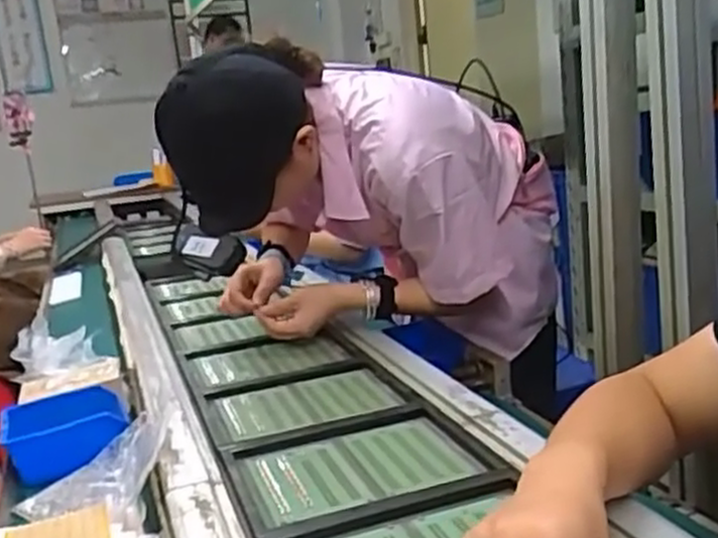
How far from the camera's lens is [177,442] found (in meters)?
0.780

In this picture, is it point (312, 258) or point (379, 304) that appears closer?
point (379, 304)

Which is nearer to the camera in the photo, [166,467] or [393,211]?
[166,467]

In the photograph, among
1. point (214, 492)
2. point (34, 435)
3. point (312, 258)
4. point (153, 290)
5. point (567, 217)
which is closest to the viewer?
point (214, 492)

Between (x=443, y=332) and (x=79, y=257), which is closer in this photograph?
(x=443, y=332)

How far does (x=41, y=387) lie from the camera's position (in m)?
1.046

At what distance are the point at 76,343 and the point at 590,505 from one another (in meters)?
0.994

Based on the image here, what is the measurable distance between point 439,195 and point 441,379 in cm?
24.5

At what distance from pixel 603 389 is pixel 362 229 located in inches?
19.13

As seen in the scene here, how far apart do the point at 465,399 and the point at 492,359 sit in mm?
292

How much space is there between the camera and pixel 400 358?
0.946 meters

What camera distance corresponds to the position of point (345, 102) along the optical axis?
1025 mm

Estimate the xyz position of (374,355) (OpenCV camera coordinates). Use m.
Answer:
(0.019, 0.106, 0.974)

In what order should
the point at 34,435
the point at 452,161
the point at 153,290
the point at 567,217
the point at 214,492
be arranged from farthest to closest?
the point at 567,217 → the point at 153,290 → the point at 452,161 → the point at 34,435 → the point at 214,492

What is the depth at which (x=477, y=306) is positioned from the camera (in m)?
1.181

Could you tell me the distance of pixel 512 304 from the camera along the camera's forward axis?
1.185 metres

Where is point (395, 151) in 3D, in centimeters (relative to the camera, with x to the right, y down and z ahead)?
(4.6, -14.6, 98.1)

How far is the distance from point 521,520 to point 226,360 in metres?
0.657

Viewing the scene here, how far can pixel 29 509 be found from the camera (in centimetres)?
82.0

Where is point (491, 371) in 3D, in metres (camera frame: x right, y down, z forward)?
(0.183, 0.141, 1.089)

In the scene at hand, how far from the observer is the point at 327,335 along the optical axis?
3.593ft

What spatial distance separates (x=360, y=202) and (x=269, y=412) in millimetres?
294

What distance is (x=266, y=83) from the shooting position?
0.926 m
